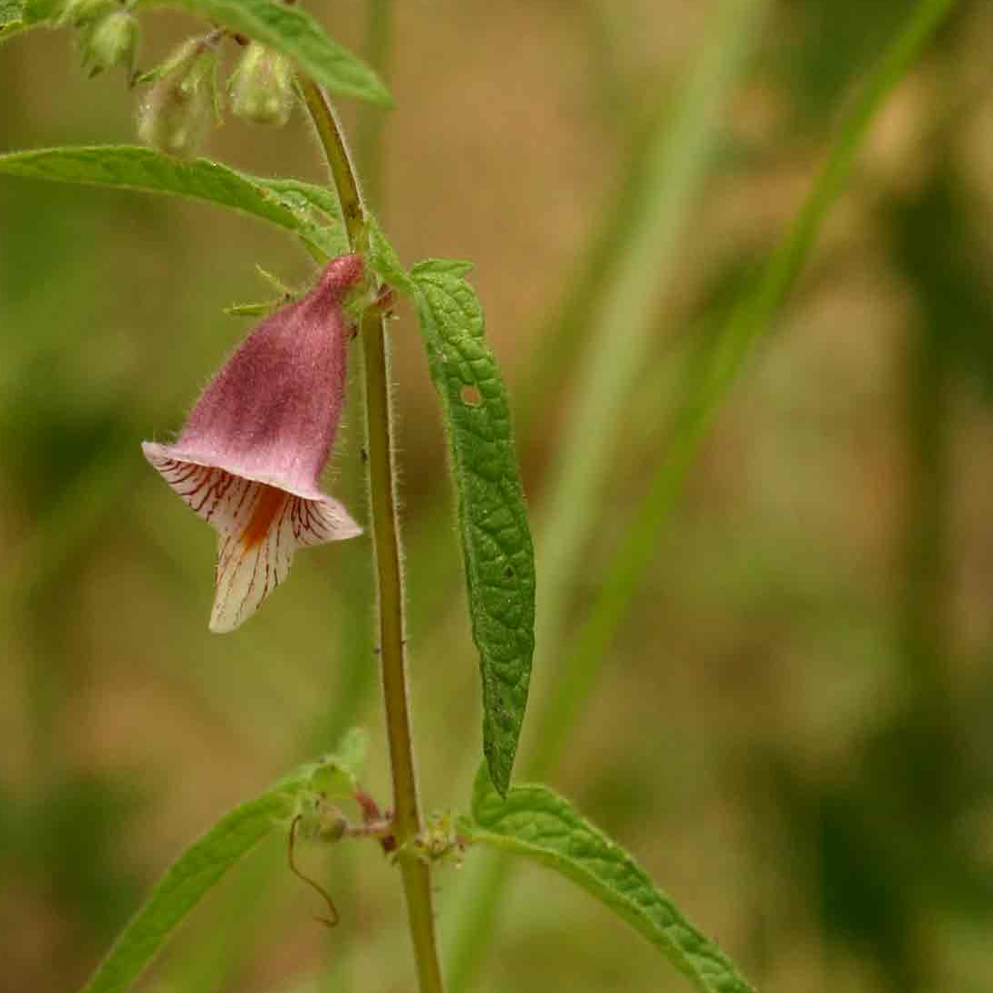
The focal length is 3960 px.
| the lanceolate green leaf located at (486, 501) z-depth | 12.4 inches |
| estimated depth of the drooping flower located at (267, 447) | 13.3 inches |
